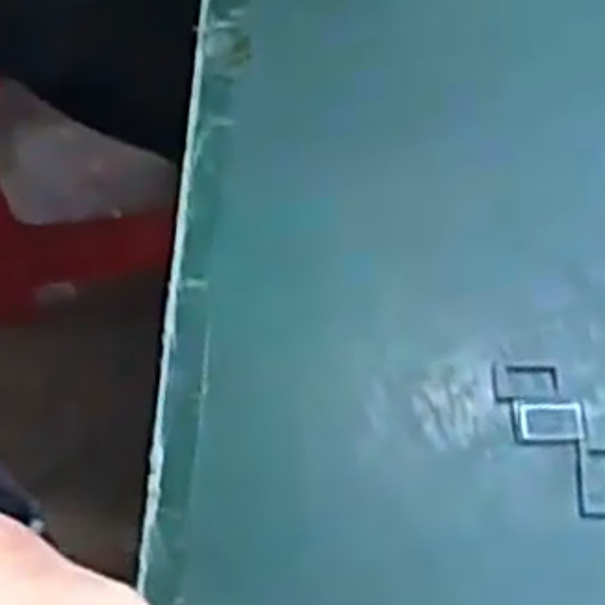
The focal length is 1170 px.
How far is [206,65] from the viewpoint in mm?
392

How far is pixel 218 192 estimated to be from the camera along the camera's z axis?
0.371m

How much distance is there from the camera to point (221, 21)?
399 mm

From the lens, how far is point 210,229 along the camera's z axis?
366 millimetres

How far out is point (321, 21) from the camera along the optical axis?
0.398m

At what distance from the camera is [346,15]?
1.302ft
